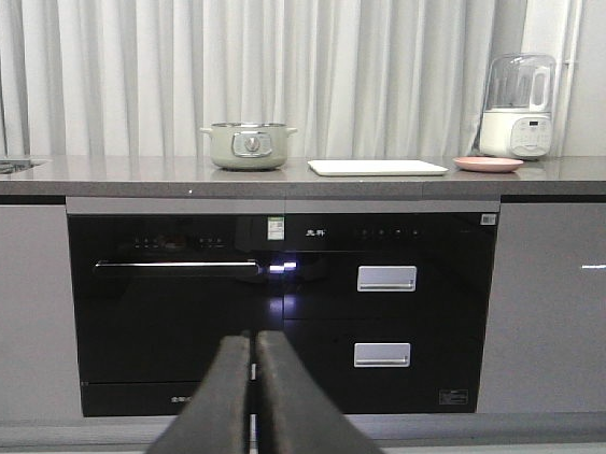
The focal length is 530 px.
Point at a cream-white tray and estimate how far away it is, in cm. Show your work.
Location: (377, 167)
Opposite edges: (309, 168), (446, 168)
Size in the image = 446 − 309 = 137 px
Real size ≈ 39.0 cm
Distance = focal length × real size ÷ size in the image = 530 × 39.0 ÷ 137 = 150.9 cm
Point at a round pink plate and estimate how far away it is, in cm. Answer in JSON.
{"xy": [489, 165], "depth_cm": 154.0}
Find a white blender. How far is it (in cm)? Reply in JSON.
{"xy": [518, 105], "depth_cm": 186.8}
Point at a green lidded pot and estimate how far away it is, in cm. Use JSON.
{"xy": [248, 144], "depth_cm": 153.6}
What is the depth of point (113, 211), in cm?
141.8
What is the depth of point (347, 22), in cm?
188.0
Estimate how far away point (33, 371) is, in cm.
153.1
